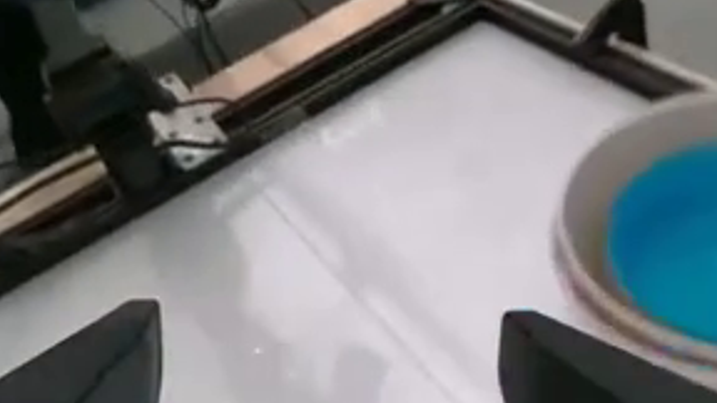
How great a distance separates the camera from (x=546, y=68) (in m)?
0.749

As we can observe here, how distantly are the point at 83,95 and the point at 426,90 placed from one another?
31.8 centimetres

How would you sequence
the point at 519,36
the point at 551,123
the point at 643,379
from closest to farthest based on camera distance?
the point at 643,379, the point at 551,123, the point at 519,36

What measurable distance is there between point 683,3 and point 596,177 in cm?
206.5

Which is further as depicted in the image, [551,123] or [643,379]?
[551,123]

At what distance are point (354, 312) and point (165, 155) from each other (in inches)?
10.99

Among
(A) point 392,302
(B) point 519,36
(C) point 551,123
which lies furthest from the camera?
(B) point 519,36

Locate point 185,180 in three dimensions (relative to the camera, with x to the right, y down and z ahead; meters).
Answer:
(-0.170, -0.021, 0.772)

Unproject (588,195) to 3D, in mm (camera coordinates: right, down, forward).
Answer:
(125, -3, 464)

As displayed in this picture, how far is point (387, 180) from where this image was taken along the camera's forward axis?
69.3cm

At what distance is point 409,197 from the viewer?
0.669m

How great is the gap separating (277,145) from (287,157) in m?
0.029

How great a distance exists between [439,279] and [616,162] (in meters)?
0.168

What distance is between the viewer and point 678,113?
475mm

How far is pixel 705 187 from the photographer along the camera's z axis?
468 mm

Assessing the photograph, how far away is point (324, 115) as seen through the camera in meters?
0.800

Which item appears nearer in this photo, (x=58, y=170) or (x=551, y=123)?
(x=551, y=123)

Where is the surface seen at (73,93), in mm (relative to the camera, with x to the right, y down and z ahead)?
(-245, -93, 667)

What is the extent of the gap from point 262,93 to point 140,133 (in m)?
0.160

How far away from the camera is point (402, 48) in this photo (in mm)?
829

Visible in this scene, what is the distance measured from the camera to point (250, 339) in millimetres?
601

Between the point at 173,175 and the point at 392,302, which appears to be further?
the point at 173,175

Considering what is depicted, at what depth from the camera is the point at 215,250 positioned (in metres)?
0.692
